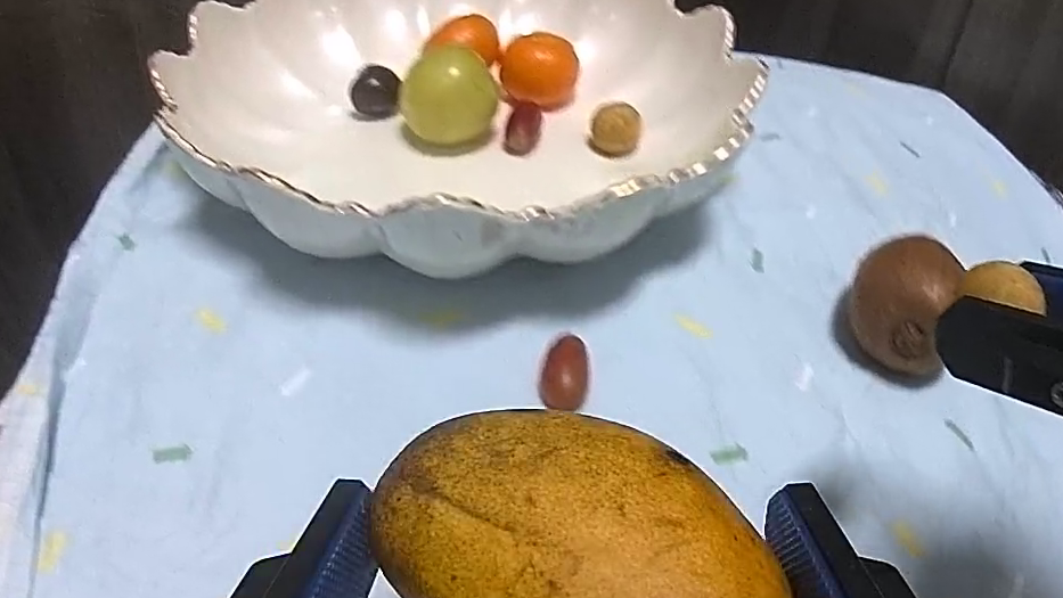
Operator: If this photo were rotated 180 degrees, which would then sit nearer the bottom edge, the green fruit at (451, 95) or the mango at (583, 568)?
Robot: the green fruit
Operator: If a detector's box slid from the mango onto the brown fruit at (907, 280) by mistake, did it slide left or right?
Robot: right
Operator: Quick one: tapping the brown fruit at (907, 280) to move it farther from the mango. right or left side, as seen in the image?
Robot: left
